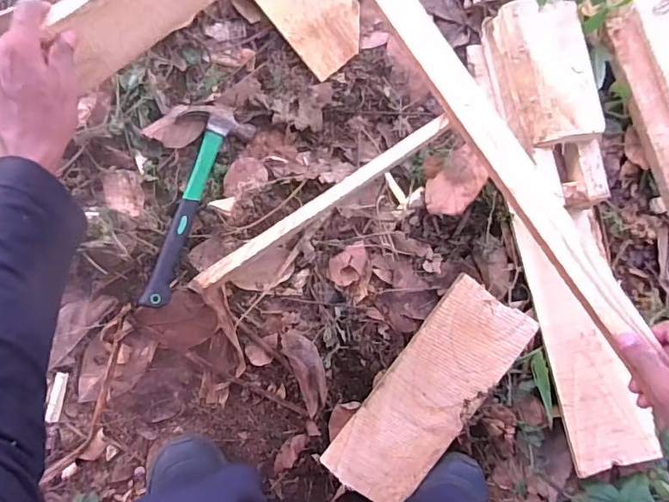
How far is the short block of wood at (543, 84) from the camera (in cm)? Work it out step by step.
Edges: (526, 0), (561, 142)
Physical size ~ 19.1 cm
Size in pixels = sqrt((561 - 526)**2 + (142 - 0)**2) = 146 px
Focal length ~ 480 px
Distance from the camera = focal length * physical size / size in pixels = 480 * 19.1 / 146 = 62.8 cm
